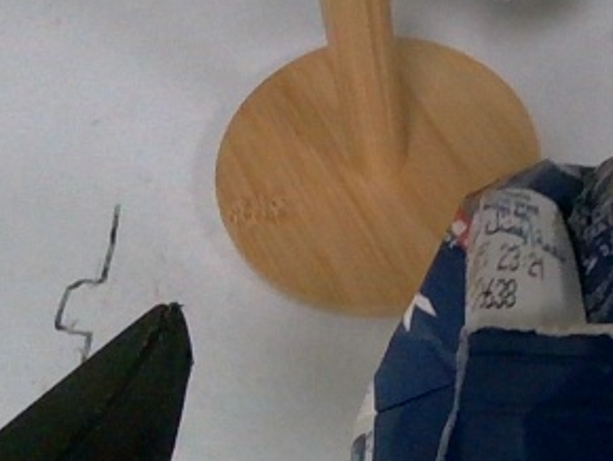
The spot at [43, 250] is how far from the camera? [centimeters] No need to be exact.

38 centimeters

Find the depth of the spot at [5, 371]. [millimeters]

348 millimeters

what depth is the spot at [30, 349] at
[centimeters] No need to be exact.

35 centimeters

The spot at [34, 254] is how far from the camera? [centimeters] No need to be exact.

38 centimeters

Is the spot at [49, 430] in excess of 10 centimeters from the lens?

no

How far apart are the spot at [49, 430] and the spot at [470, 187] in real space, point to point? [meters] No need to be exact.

0.28 meters

